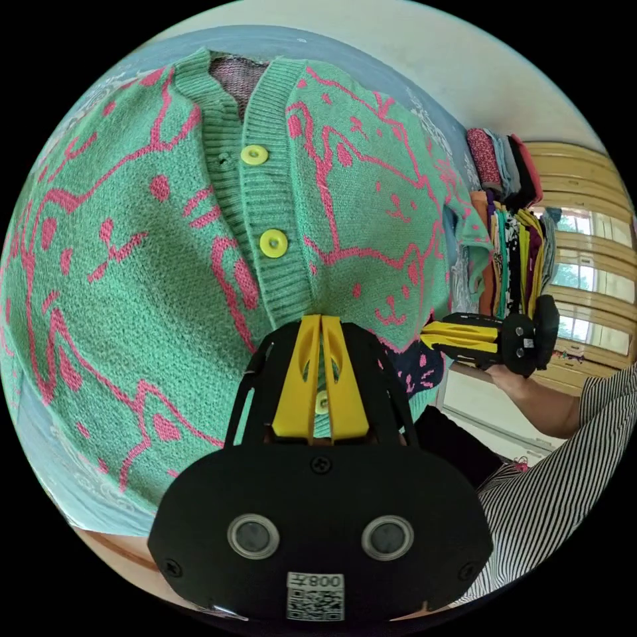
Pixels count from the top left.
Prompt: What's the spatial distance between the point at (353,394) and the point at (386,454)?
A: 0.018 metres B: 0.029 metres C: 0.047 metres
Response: B: 0.029 metres

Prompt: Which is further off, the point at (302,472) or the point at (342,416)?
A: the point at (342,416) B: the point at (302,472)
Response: A: the point at (342,416)

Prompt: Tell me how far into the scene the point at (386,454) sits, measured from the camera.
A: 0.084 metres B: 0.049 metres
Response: B: 0.049 metres

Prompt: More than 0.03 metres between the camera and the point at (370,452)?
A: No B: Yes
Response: B: Yes

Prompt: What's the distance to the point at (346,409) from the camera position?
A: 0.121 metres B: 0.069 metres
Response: B: 0.069 metres

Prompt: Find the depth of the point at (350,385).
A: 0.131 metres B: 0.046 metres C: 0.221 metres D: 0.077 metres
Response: D: 0.077 metres

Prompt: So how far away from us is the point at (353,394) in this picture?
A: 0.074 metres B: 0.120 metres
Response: A: 0.074 metres

